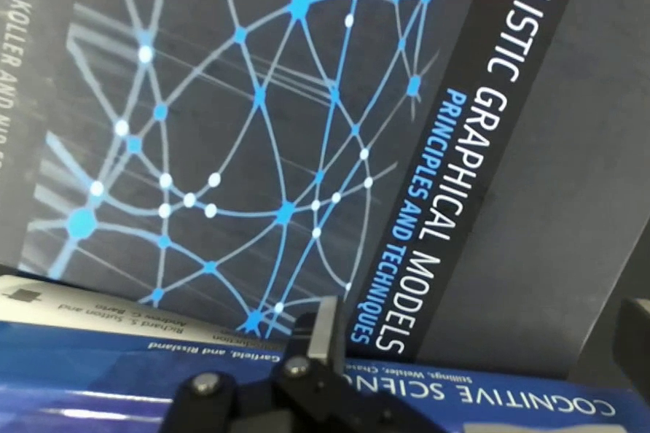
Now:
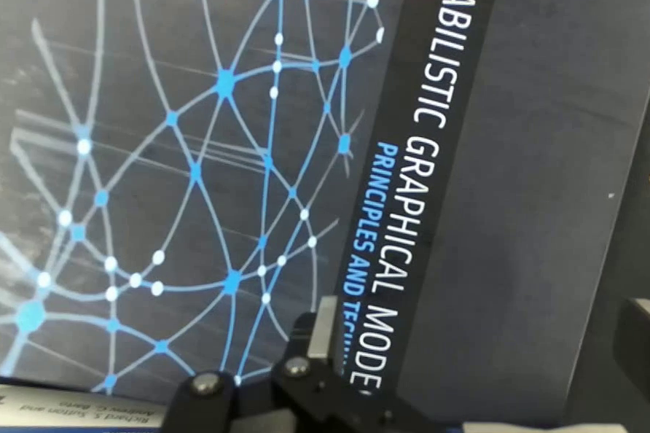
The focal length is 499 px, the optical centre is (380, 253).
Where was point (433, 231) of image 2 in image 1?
[487, 186]
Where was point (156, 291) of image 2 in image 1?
[209, 213]
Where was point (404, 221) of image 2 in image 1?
[460, 172]
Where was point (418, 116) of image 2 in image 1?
[492, 66]
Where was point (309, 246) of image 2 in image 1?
[364, 186]
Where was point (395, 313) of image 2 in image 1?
[437, 260]
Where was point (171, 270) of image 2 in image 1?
[226, 194]
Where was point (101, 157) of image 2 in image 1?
[163, 67]
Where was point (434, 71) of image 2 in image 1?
[516, 20]
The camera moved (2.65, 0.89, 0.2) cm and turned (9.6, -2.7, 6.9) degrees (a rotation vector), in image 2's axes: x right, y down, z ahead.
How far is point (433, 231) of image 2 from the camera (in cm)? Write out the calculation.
Match in image 1: (487, 186)
Lens distortion: small
Corrected for the turn = (487, 186) rotated by (-9.6, 2.7, -6.9) degrees = (507, 256)
Shift in x = 507 − 433 = 74 px
Pixels from centre = 507 − 380 = 127 px
Depth = (focal length × move right − pixels from centre × move ahead) ÷ shift = (499 × 2.65 − 127 × 0.2) ÷ 74 = (1322.35 − 25.4) ÷ 74 = 1296.95 ÷ 74 = 17.5 cm
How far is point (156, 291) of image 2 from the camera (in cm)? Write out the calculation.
Match in image 1: (209, 213)
Lens distortion: small
Corrected for the turn = (209, 213) rotated by (-9.6, 2.7, -6.9) degrees = (236, 316)
Shift in x = 236 − 156 = 80 px
Pixels from centre = 236 − 380 = -144 px
Depth = (focal length × move right − pixels from centre × move ahead) ÷ shift = (499 × 2.65 − (-144) × 0.2) ÷ 80 = (1322.35 − (-28.8)) ÷ 80 = 1351.15 ÷ 80 = 16.9 cm
